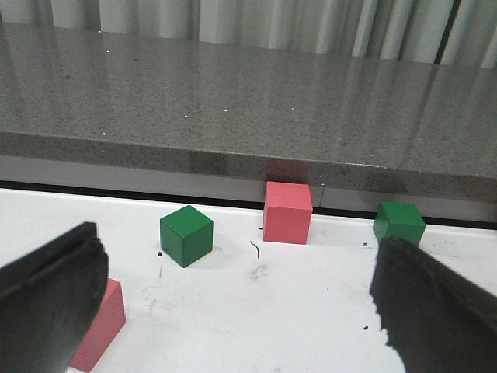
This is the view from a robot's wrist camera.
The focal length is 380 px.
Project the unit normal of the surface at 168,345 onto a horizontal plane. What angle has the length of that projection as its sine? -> about 0 deg
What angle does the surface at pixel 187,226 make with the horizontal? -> about 1 deg
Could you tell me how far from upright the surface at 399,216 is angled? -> about 88 deg
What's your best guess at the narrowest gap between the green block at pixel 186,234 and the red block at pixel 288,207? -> about 70 mm
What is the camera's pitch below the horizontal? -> about 34 deg
